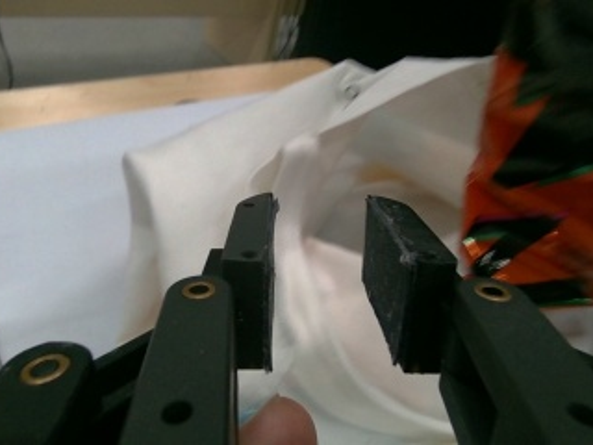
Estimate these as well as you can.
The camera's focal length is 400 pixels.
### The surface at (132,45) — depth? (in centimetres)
197.7 centimetres

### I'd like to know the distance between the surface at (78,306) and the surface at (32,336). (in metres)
0.025 metres

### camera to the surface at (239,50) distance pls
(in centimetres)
200.7 centimetres

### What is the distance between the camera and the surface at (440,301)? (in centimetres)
7.8 centimetres

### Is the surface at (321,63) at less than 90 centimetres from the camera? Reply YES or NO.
YES

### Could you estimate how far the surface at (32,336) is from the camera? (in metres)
0.193 metres

